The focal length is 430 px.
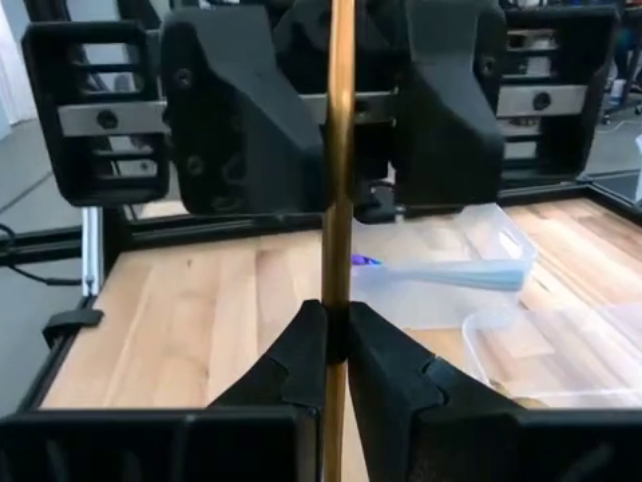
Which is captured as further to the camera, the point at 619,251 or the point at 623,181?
the point at 623,181

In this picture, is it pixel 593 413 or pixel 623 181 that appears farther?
pixel 623 181

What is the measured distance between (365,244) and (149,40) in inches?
19.17

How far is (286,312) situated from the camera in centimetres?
48.2

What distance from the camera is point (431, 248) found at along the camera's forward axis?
585 millimetres

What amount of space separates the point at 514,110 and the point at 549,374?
0.309m

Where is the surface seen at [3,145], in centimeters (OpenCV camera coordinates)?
(-321.9, -97.0, 421.9)

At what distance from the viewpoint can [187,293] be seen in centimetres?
52.4

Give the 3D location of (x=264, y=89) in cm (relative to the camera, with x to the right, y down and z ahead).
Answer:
(-1.4, -3.7, 10.7)

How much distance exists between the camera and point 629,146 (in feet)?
11.918

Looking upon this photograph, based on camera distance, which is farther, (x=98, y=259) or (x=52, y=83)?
(x=98, y=259)

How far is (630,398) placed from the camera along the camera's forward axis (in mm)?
360

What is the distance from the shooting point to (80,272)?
0.576 metres

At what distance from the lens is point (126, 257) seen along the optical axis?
2.005ft

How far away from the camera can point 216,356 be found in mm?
422

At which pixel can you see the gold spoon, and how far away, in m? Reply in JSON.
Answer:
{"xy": [341, 159], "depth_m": 0.102}

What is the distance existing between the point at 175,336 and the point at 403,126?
390 mm

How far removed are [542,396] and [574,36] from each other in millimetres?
308
